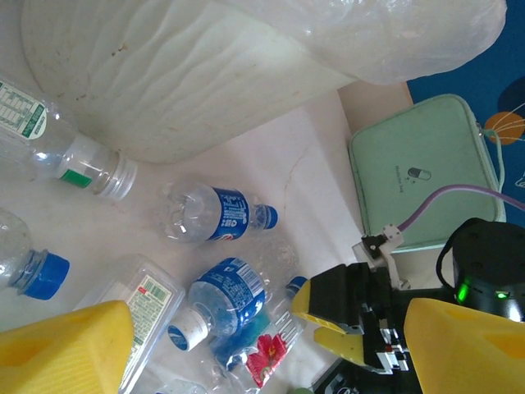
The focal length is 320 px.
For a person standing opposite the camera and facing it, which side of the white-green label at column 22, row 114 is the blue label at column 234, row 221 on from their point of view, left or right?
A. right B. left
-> B. left
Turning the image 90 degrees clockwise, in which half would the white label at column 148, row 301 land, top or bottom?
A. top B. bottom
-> A. top
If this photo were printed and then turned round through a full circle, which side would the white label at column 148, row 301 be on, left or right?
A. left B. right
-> A. left
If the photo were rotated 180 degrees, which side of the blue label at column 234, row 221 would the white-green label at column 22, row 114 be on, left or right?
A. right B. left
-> A. right
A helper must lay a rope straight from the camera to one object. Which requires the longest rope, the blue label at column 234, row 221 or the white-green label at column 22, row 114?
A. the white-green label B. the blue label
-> B. the blue label
